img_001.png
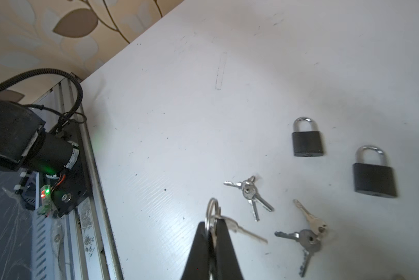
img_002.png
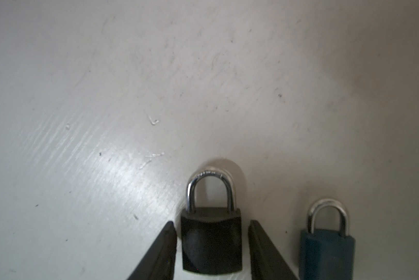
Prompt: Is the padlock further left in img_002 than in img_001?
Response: Yes

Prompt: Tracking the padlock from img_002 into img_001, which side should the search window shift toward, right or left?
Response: Right

